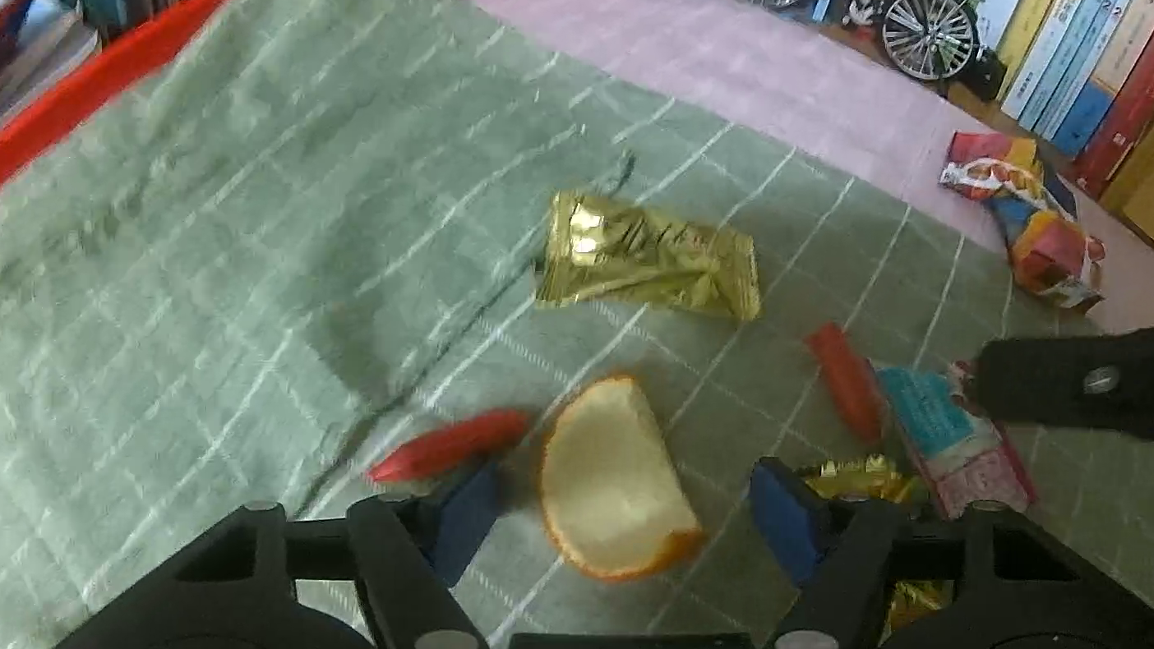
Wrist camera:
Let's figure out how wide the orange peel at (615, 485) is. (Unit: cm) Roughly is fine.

4 centimeters

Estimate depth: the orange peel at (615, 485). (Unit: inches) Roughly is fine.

6 inches

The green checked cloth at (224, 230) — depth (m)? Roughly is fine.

0.19 meters

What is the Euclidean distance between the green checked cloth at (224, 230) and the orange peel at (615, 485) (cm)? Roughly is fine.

17 centimeters

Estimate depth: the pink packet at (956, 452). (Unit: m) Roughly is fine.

0.15 meters

